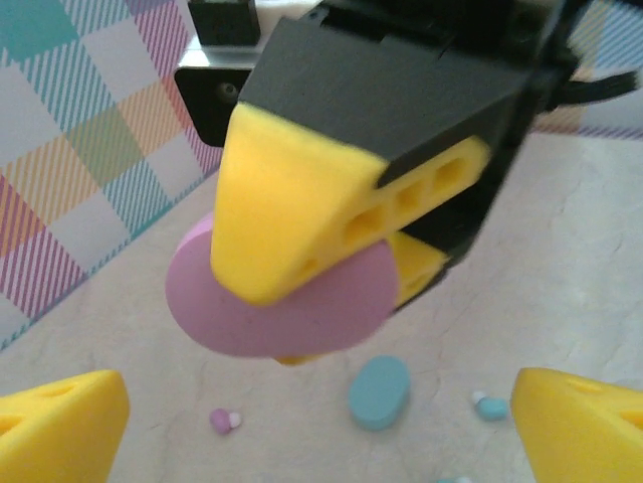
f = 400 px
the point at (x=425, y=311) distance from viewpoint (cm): 39.0
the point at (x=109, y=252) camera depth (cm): 59.0
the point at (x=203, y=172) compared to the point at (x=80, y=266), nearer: point at (x=80, y=266)
